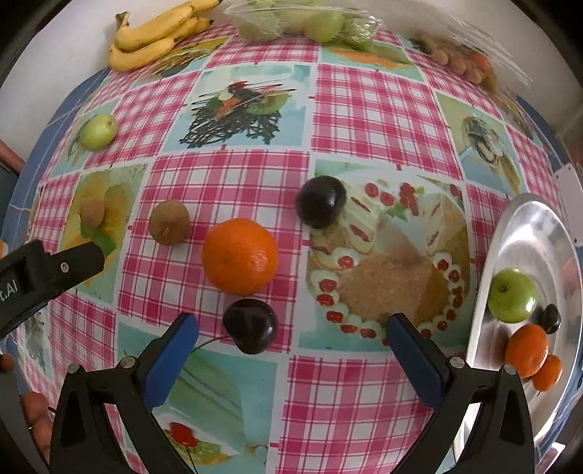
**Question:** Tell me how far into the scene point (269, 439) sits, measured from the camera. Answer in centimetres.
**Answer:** 9.5

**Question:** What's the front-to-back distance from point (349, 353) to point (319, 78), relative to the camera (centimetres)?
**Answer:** 5.0

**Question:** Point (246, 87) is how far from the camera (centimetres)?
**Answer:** 15.9

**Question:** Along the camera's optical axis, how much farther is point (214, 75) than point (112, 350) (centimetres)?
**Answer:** 5.7

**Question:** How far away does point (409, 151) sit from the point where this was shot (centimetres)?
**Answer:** 13.6

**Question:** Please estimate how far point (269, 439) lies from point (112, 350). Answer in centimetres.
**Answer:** 12.3

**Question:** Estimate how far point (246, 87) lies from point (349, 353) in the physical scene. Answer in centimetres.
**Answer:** 21.9

